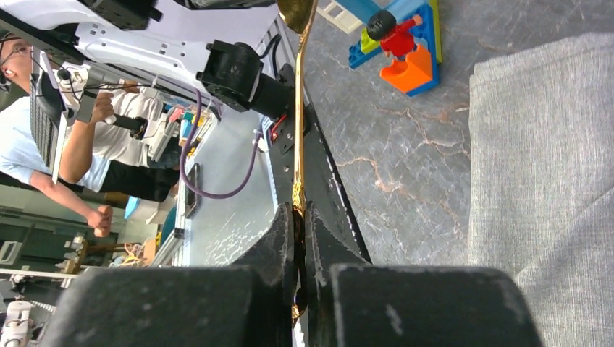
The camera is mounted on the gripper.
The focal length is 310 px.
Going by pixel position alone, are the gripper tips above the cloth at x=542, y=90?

No.

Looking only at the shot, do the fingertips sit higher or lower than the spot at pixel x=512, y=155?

Lower.

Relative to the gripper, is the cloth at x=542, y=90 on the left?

No.

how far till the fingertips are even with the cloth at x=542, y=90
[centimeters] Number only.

9.5

